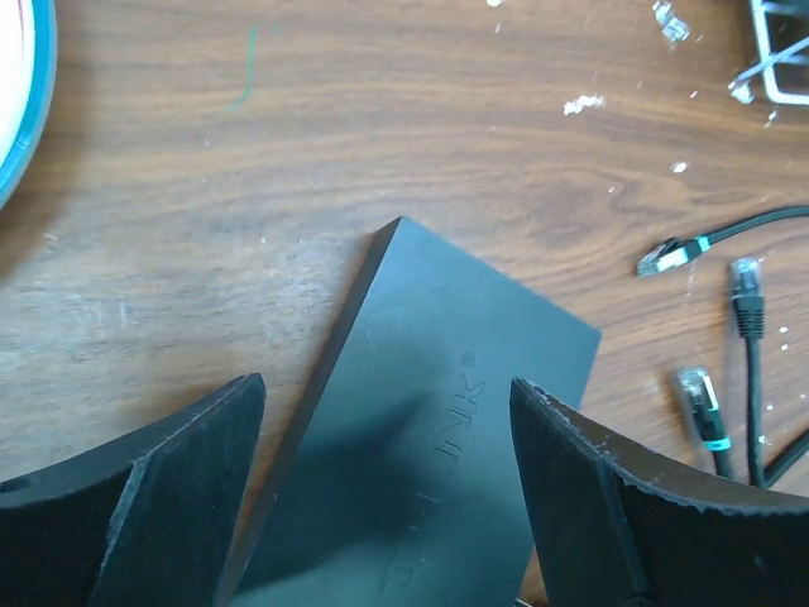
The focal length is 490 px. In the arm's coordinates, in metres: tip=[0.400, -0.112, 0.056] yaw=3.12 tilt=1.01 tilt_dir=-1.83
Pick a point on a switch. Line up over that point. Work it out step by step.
Switch: at (430, 430)
Spot straight below the gripper: (369, 386)
Gap right in the picture ≈ 0.022 m
Gap up in the picture ≈ -0.015 m
Picture right, in the arm's axes = (cos(yaw), sin(yaw)) = (cos(3.12), sin(3.12)) = (-1.000, 0.022)
Picture up, in the arm's axes = (-sin(yaw), cos(yaw)) = (-0.022, -1.000)
Move = gap right × picture right + gap up × picture up = 0.022 × (-1.000, 0.022) + (-0.015) × (-0.022, -1.000) = (-0.022, 0.015) m
Target = tip + move = (0.400, -0.112) + (-0.022, 0.015) = (0.378, -0.097) m
Distance to move = √((-0.022)² + 0.015²) = 0.027 m
Already lined up (within 0.02 m)? 0.027 ≥ 0.02, so no
